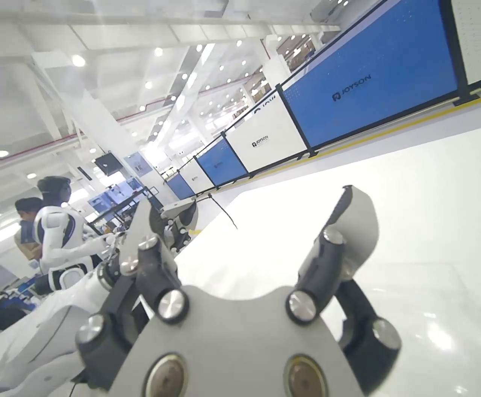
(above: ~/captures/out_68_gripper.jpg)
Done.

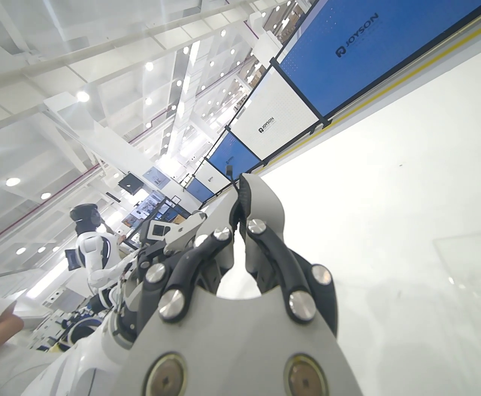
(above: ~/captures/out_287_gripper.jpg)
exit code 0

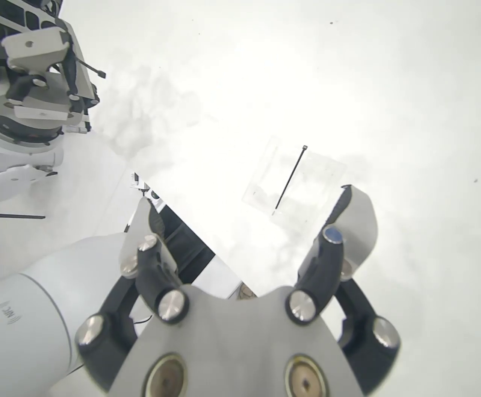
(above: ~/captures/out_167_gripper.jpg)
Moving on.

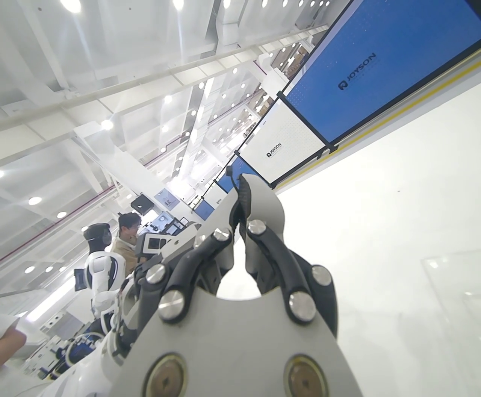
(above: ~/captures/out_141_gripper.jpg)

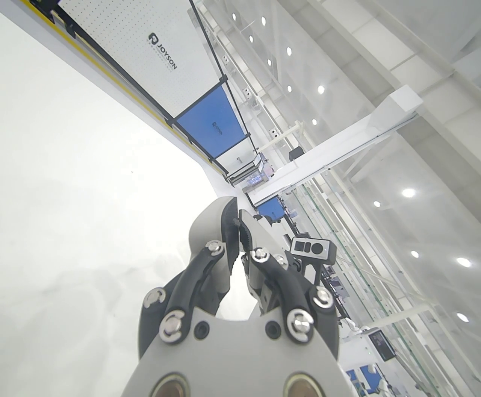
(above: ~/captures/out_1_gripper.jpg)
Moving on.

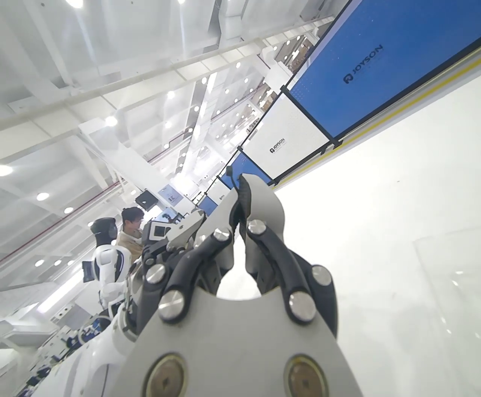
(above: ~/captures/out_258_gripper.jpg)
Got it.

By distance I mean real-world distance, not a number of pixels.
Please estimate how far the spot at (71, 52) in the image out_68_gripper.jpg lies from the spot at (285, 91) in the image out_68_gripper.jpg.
Straight line: 4.17 m.
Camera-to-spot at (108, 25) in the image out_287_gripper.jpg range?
Around 3.54 m.
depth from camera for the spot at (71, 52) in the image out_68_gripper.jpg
The spot at (71, 52) in the image out_68_gripper.jpg sits about 3.14 m away.
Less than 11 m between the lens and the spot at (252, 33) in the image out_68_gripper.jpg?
yes
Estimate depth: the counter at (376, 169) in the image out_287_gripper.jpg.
About 0.28 m from the camera.
